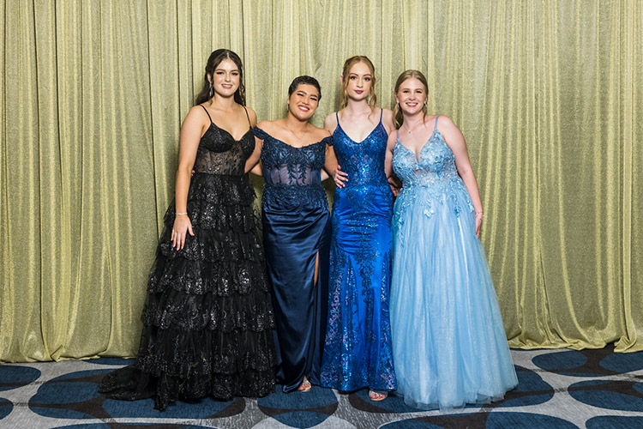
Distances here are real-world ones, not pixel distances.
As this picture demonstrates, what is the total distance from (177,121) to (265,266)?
1198mm

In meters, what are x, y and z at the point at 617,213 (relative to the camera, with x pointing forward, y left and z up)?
(4.11, -2.09, 0.01)

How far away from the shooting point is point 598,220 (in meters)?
4.11

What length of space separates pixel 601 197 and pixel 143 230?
3182mm

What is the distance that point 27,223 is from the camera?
3.80 m

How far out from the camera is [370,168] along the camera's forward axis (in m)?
3.32

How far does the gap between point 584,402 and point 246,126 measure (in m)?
2.34

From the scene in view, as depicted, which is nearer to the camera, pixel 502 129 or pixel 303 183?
pixel 303 183

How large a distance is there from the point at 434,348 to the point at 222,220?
1325mm

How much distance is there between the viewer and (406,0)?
394cm

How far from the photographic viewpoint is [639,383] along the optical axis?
3.31 m

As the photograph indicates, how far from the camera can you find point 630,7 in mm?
4039

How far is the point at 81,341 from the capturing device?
3.87 metres

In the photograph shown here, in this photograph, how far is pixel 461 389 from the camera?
3.03 metres

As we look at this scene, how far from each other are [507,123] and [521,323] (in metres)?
1.40

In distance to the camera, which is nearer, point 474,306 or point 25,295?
point 474,306

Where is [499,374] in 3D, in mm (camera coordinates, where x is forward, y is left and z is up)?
(3104, -948, -852)

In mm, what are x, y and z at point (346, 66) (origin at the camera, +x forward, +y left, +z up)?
(3389, -147, 860)

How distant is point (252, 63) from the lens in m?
3.84

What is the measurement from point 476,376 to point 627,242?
1.77 meters

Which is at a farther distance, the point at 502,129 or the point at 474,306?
the point at 502,129
